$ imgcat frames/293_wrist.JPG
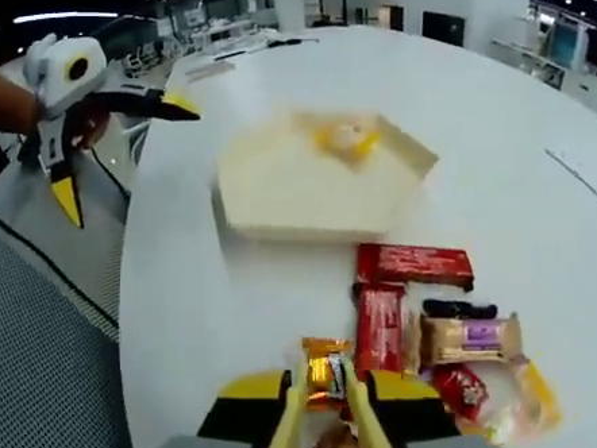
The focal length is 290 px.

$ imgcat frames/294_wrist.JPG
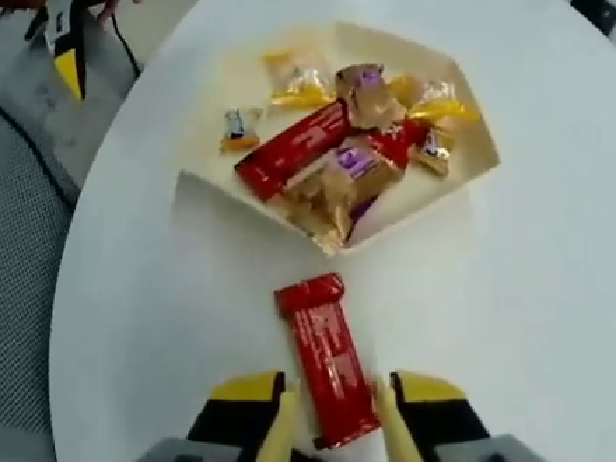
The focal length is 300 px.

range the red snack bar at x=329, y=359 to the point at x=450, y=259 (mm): 91
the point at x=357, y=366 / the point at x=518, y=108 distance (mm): 276
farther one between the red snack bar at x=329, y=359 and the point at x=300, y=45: point at x=300, y=45
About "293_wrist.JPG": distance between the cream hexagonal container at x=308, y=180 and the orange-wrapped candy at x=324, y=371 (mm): 197
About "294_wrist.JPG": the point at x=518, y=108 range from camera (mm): 216
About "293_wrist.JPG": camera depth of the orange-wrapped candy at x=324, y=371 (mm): 122
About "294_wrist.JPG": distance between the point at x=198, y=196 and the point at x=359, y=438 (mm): 177
